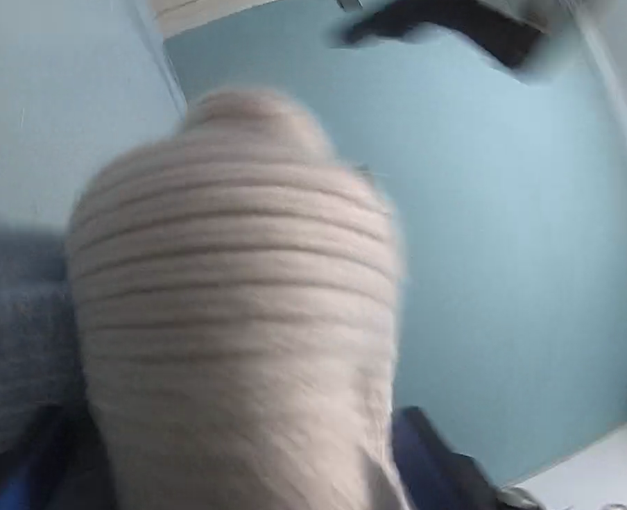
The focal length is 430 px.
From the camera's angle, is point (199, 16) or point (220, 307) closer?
point (220, 307)

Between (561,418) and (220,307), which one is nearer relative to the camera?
(220,307)

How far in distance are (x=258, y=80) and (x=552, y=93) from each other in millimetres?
1462

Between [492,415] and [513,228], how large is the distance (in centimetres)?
80.3

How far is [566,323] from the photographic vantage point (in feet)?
5.67

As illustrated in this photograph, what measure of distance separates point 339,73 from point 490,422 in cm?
163.0

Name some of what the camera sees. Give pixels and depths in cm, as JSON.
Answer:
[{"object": "cream ribbed knit", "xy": [236, 323], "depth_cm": 7.2}]

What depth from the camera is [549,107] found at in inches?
71.62

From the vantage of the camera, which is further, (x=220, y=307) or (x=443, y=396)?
(x=443, y=396)

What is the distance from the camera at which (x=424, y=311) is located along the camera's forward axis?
5.528 feet

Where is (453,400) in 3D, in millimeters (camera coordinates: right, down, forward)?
(608, 584, 1659)

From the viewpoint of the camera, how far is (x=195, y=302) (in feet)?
0.24

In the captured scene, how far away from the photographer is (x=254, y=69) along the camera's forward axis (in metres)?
1.74

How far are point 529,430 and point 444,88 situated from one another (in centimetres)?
156.5

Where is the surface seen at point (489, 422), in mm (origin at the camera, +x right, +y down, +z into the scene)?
(797, 694, 1662)

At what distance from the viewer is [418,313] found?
5.518ft

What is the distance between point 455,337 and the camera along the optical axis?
5.525ft

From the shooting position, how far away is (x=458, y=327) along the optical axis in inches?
66.52
